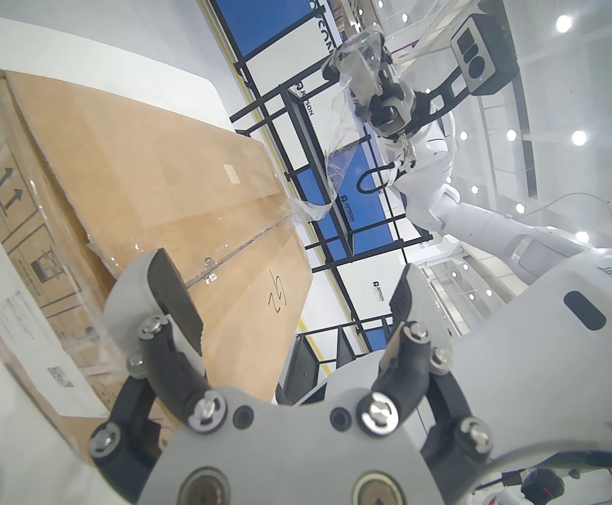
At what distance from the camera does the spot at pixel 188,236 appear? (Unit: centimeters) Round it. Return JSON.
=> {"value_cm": 14}
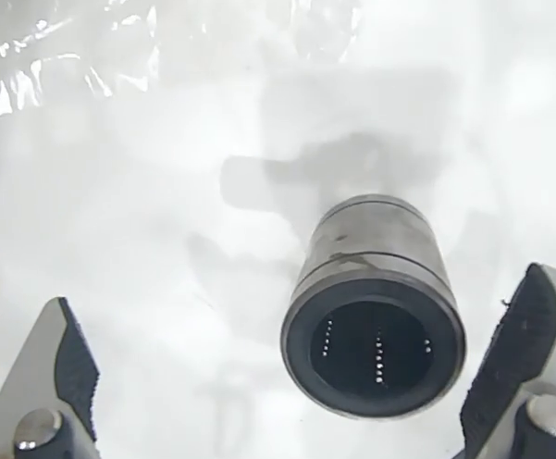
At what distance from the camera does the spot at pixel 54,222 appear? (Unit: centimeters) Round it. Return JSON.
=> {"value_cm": 21}
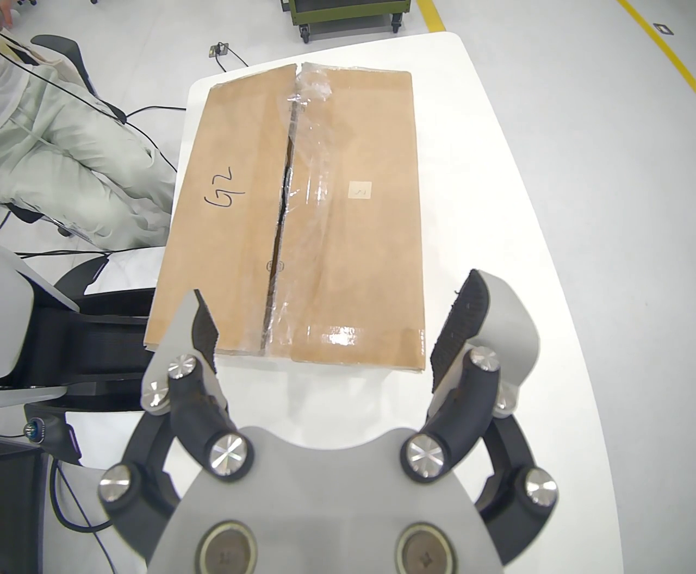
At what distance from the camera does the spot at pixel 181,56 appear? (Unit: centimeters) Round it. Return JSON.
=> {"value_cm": 143}
